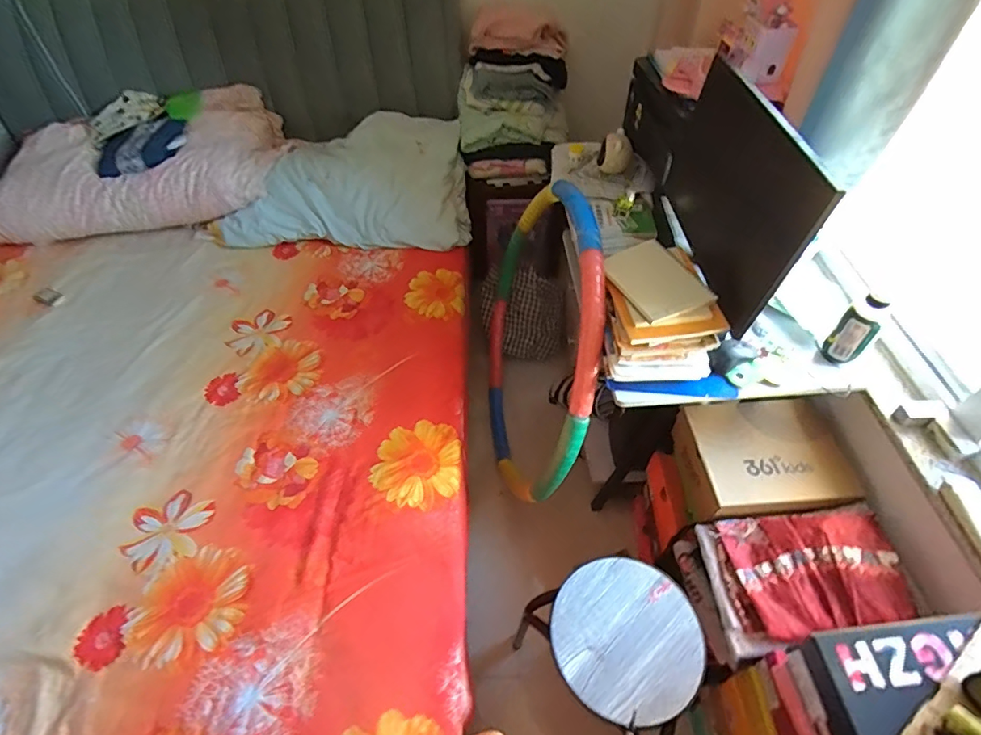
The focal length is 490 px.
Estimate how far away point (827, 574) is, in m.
0.87
